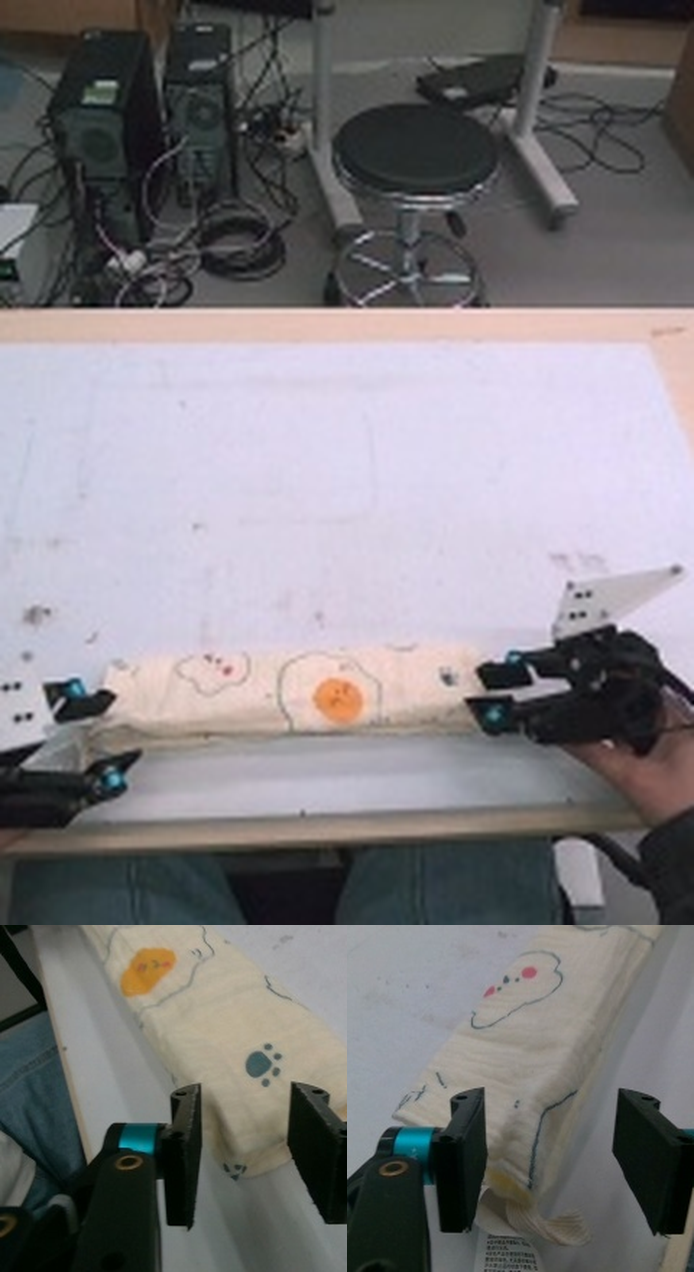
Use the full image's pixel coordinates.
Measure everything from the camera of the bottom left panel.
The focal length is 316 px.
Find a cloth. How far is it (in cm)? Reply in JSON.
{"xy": [233, 1018], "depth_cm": 15.4}
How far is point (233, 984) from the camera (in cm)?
16.5
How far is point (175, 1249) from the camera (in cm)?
12.2
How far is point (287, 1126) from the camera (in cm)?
11.4
